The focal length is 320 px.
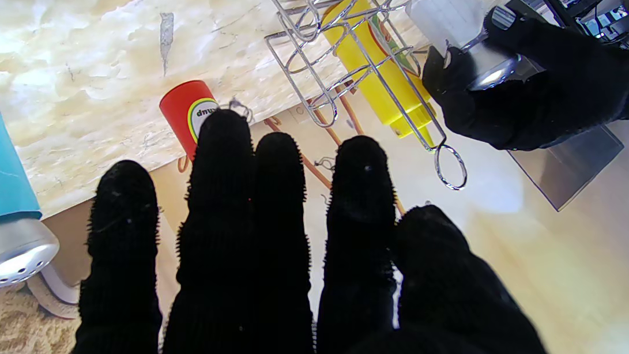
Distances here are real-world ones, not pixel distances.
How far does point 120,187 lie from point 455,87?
24.2 centimetres

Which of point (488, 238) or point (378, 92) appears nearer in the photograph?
point (378, 92)

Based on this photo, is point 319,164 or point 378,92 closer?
point 378,92

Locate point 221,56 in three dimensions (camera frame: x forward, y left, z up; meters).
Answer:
(0.251, 0.076, 0.098)

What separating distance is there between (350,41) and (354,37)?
2.3 cm

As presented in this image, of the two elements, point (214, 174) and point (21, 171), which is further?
point (21, 171)

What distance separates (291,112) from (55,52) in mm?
405

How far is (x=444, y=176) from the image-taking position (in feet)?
2.087

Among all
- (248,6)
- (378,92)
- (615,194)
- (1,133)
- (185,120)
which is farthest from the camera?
(615,194)

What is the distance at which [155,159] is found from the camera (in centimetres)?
39.2

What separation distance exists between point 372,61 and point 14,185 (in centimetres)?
25.9

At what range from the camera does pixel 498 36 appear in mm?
227

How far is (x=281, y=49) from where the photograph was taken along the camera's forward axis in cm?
30.3

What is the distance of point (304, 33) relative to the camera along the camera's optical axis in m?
0.295

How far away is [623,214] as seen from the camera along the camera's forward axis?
759 mm

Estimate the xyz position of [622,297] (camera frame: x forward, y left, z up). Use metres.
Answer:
(0.667, -0.604, -0.238)

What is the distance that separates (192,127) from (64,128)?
90 mm

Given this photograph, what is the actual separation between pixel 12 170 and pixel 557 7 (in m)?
1.281

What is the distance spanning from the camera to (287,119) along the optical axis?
0.538 m

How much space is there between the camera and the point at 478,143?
27.30 inches

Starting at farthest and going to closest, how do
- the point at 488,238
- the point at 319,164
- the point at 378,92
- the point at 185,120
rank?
the point at 488,238
the point at 319,164
the point at 378,92
the point at 185,120

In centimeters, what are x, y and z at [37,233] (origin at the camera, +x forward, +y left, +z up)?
(13.5, 13.0, -2.6)

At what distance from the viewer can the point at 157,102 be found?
0.259 metres
